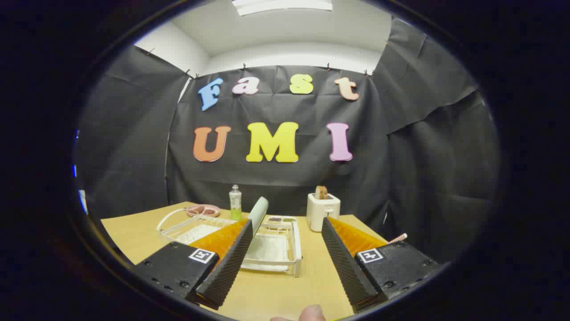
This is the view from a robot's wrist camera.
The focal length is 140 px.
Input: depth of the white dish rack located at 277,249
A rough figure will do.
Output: Around 376 millimeters.
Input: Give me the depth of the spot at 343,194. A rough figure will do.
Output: Around 906 millimeters.
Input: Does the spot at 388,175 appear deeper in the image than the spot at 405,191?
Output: Yes.
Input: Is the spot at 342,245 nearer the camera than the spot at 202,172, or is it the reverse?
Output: The spot at 342,245.
